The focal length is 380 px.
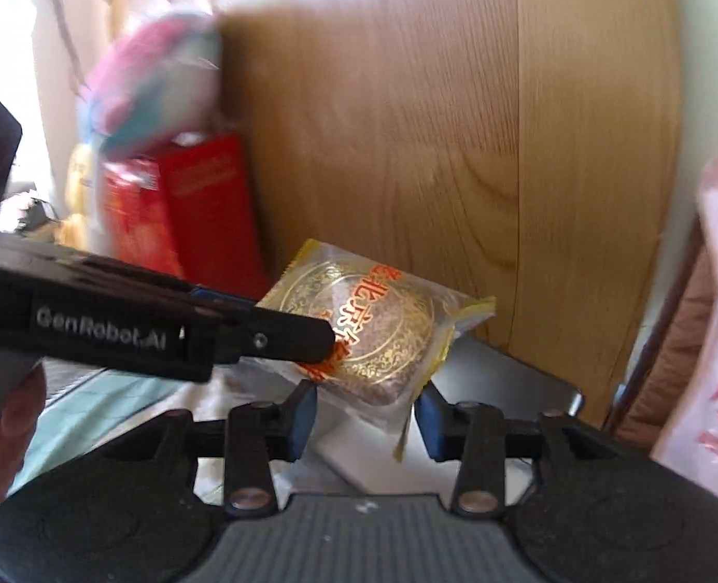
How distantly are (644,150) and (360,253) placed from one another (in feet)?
0.797

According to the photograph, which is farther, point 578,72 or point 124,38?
point 124,38

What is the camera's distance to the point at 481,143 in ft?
0.694

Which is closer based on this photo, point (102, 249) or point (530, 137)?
point (530, 137)

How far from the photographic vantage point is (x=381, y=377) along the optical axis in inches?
5.39

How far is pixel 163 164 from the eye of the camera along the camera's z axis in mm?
290

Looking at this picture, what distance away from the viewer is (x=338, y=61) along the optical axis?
24.4 centimetres

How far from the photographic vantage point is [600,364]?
0.769 ft

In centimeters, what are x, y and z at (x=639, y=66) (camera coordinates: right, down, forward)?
(13.4, -10.9, 12.5)

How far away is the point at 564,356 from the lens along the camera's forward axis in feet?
0.823

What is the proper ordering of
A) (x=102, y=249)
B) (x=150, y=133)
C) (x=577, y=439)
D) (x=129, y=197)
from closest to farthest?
(x=577, y=439) < (x=150, y=133) < (x=129, y=197) < (x=102, y=249)

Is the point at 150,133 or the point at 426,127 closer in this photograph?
the point at 426,127

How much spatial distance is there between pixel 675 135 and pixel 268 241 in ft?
1.229

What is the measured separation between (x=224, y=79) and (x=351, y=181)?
0.607ft

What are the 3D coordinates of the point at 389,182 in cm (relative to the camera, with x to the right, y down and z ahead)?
(2.2, -8.0, 27.5)

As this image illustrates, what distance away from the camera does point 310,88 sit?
0.273m

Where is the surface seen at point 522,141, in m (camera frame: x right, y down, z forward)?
(0.092, -0.085, 0.193)

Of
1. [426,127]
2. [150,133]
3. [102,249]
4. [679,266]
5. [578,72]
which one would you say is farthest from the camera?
[102,249]

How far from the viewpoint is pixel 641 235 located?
0.572 feet

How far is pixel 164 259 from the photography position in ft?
1.155

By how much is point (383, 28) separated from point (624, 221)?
18.9 centimetres

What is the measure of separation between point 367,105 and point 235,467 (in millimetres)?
248

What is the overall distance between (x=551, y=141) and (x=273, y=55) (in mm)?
235
